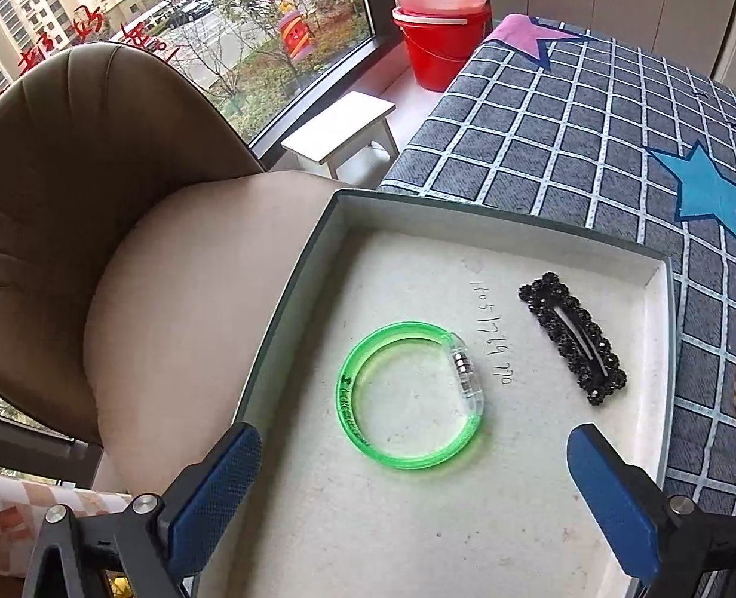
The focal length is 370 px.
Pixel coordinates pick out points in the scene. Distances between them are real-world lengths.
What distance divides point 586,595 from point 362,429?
158 millimetres

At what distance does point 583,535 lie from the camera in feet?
0.45

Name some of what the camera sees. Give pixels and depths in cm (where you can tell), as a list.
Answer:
- black beaded hair clip (575,339): 17.6 cm
- white stool (345,132): 90.3 cm
- white floor (410,538): 15.7 cm
- brown chair (81,241)
- green bangle (410,396)

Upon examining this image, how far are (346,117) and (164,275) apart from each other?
2.279 ft

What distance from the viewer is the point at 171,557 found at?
55mm

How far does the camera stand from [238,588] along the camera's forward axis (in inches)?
6.31

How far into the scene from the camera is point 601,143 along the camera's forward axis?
250 mm

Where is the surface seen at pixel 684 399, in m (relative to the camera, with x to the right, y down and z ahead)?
(0.185, 0.058, 0.152)

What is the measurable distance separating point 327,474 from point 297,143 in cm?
92.0

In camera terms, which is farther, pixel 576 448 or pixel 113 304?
pixel 113 304

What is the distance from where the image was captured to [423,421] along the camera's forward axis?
0.602 ft

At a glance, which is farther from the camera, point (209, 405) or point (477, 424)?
point (209, 405)

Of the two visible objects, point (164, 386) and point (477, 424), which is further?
point (164, 386)

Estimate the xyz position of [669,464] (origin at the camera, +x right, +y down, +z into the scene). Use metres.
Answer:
(0.167, 0.092, 0.139)

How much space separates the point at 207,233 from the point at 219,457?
456mm

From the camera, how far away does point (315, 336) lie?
22.1 centimetres

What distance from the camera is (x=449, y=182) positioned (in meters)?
0.26

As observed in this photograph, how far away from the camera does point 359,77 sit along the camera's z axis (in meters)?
1.15
